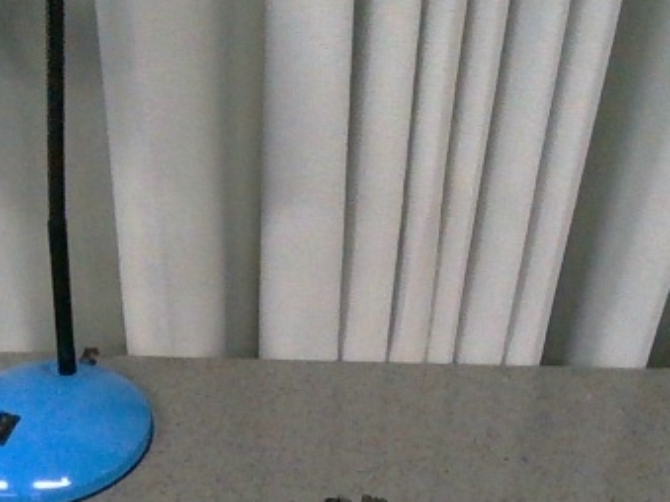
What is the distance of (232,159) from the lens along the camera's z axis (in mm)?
556

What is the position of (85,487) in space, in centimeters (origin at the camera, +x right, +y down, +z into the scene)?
(-14.8, 14.0, 44.5)

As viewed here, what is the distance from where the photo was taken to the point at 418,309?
0.585m

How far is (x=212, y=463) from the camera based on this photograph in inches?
19.09

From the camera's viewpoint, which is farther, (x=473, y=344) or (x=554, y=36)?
(x=473, y=344)

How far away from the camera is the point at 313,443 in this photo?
1.666 feet

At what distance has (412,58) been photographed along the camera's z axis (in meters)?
0.489

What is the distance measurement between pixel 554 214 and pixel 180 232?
255mm

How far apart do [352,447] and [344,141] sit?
19.8cm

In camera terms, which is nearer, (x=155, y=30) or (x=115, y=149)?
(x=155, y=30)

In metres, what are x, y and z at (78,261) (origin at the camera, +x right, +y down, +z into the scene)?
(-0.192, 0.008, 0.577)

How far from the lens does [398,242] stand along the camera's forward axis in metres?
0.561

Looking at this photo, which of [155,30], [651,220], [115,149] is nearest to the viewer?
[155,30]

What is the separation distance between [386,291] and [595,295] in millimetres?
166

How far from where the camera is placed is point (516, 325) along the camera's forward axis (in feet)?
1.972

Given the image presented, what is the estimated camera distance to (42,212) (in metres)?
0.562

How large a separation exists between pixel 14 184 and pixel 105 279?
0.095 m

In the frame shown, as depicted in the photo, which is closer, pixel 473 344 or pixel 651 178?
pixel 651 178

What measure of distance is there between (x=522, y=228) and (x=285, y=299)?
0.174m

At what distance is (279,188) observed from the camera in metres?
0.541

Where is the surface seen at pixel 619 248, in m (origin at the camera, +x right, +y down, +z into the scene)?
(0.205, -0.001, 0.591)

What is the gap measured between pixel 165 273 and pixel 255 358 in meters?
0.120

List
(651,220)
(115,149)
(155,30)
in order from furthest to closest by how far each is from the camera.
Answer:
(651,220), (115,149), (155,30)
